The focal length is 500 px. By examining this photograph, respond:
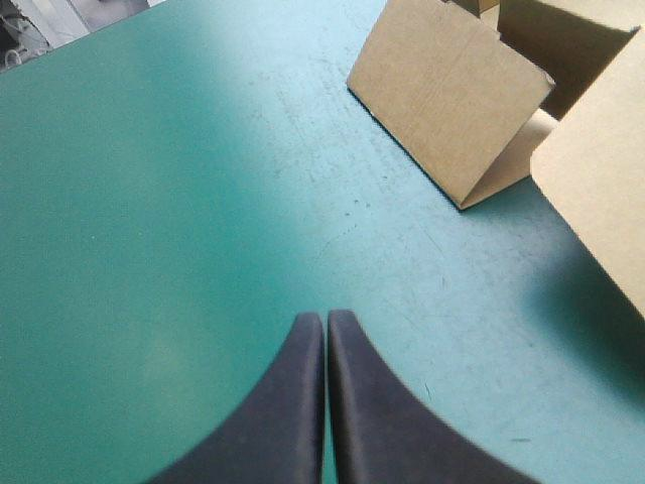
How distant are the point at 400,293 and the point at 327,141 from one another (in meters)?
0.160

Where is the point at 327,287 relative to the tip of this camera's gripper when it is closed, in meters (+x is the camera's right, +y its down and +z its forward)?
(0.004, 0.017, 0.218)

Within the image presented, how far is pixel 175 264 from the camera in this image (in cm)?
38.5

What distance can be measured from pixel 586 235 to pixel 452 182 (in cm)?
11.9

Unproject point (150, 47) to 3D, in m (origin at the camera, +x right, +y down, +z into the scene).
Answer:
(-0.199, -0.201, 0.595)

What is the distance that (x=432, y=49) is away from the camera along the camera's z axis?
1.183 ft

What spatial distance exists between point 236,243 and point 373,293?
0.118 m

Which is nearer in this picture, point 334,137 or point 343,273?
point 343,273

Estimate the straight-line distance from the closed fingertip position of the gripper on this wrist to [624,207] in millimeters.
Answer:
178

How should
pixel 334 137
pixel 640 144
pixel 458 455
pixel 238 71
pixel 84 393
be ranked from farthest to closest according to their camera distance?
pixel 238 71
pixel 334 137
pixel 84 393
pixel 640 144
pixel 458 455

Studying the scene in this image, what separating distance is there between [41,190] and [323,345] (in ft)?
1.546

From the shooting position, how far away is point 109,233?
425 mm

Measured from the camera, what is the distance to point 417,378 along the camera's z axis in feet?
0.941

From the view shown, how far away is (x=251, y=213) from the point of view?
15.65 inches

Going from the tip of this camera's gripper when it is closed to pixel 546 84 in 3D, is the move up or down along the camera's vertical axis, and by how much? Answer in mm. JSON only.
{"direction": "up", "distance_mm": 108}

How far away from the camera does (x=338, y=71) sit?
0.478 m

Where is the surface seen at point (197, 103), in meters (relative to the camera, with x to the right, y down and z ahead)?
(-0.123, -0.115, 0.505)

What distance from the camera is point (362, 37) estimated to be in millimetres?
501

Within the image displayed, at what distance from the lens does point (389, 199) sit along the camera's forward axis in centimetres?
37.0

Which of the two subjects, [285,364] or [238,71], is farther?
[238,71]

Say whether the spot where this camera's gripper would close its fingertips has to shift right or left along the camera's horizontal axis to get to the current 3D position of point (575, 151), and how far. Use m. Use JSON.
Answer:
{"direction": "right", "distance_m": 0.125}

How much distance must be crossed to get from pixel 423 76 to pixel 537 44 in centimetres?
8.2

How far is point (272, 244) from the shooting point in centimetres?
37.3

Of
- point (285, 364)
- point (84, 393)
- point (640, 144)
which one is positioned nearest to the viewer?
point (285, 364)

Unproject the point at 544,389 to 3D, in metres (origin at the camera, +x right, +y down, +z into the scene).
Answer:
(0.119, 0.092, 0.266)

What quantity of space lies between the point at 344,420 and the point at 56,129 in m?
0.560

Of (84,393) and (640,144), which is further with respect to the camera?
(84,393)
